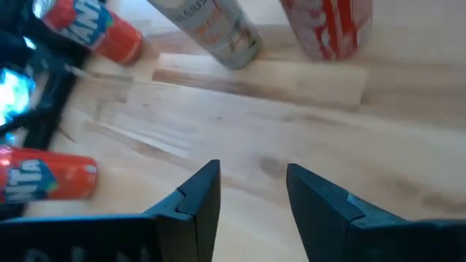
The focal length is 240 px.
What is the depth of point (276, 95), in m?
0.245
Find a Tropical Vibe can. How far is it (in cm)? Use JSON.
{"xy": [211, 19], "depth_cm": 20.3}
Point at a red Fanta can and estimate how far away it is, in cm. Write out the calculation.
Pixel: (42, 175)
Edges: (48, 151), (48, 199)
Apparent span = 199 − 151 = 48 px
Physical span ≈ 6.1 cm
Depth = focal length × physical span ÷ apparent span = 240 × 6.1 ÷ 48 = 30.5 cm
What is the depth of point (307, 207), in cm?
8.4
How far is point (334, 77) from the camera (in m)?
0.220
